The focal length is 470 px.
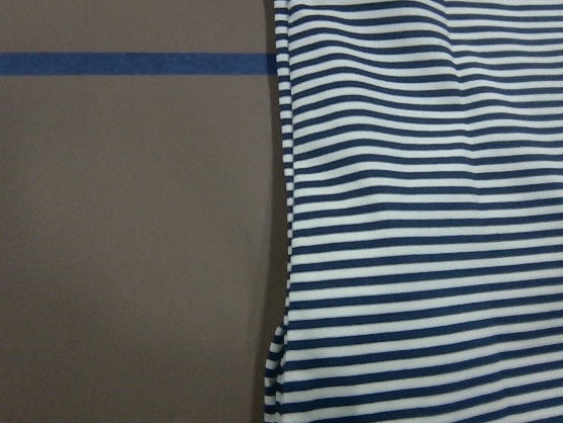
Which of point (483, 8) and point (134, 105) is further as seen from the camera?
point (483, 8)

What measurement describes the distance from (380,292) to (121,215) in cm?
10.2

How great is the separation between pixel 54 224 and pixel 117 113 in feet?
0.16

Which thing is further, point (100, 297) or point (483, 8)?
point (483, 8)

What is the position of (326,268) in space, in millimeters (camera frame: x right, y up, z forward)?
(17, -22, 179)

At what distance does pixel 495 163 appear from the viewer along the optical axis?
0.20 meters

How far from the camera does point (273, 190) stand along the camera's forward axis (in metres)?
0.19

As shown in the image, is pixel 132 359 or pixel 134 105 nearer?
pixel 132 359

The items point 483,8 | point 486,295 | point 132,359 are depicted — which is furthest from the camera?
point 483,8

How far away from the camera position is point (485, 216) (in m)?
0.20

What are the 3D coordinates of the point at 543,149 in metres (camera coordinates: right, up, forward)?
(0.112, 0.027, 0.203)

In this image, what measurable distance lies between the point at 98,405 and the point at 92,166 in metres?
0.09

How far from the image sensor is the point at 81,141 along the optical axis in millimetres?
181

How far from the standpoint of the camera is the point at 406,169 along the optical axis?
0.19 m

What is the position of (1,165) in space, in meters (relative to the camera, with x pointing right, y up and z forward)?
(-0.106, 0.017, 0.175)

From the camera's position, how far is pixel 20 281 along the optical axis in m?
0.17

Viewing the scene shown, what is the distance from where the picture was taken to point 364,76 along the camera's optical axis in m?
0.20

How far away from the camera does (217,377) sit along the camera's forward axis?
6.65 inches

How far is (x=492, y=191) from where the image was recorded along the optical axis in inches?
7.82

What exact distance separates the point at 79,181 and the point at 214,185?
0.05 m

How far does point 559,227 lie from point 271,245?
0.12 m

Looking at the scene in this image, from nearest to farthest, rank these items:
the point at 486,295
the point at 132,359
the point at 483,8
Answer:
the point at 132,359 < the point at 486,295 < the point at 483,8

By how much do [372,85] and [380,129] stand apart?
0.02 metres
